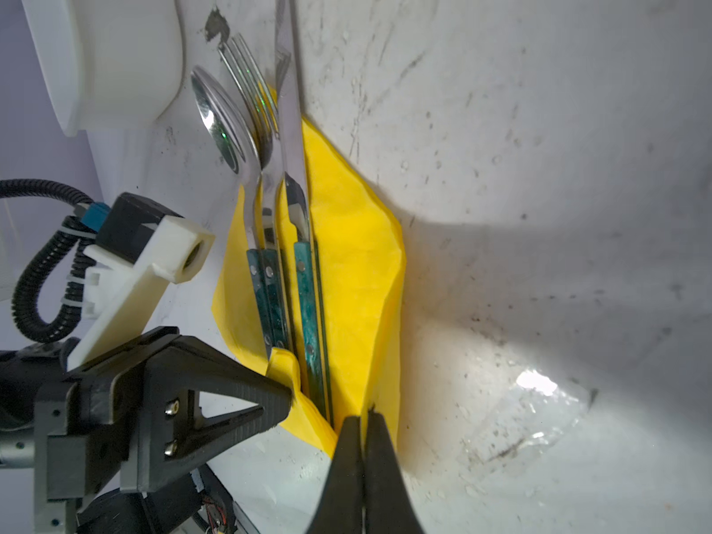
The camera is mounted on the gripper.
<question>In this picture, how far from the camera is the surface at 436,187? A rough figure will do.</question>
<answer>That's 11 centimeters.</answer>
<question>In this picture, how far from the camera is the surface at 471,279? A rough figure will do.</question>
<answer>That's 11 centimeters.</answer>
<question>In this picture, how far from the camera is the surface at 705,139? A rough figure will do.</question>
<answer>That's 7 centimeters.</answer>
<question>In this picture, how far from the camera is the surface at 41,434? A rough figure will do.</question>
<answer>That's 13 centimeters.</answer>
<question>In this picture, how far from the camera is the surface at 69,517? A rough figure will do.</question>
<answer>That's 14 centimeters.</answer>
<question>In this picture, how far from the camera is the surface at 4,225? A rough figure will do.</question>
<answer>That's 48 centimeters.</answer>
